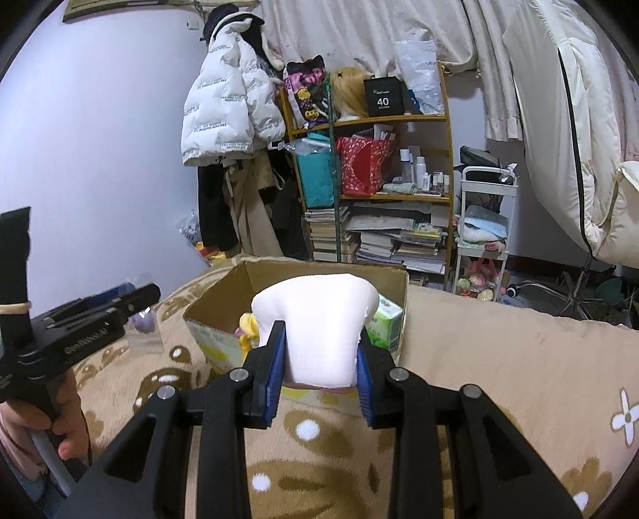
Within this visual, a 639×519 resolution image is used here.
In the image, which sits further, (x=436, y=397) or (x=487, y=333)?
(x=487, y=333)

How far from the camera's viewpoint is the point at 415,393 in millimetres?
66

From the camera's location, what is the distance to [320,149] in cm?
94.7

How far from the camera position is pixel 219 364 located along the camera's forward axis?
0.951 feet

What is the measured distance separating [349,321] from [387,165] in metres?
1.036

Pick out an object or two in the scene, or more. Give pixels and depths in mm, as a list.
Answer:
- cardboard box (223, 295): 334 mm
- white soft block (316, 319): 115 mm

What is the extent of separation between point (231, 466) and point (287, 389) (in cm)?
23.6

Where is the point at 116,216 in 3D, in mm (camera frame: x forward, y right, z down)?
(900, -998, -241)

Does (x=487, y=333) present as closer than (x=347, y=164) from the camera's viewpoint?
Yes

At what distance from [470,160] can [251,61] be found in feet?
3.305

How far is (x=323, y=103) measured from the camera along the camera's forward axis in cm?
92.0

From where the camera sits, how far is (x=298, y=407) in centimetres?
26.6

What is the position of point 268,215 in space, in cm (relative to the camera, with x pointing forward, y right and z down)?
(122.9, -25.6, -25.1)

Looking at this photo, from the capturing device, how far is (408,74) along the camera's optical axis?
0.687m

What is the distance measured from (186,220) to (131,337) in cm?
120.3

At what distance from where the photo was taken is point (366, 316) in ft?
0.374

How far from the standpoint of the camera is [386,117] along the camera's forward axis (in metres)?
0.807

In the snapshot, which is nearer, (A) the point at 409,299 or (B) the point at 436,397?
(B) the point at 436,397
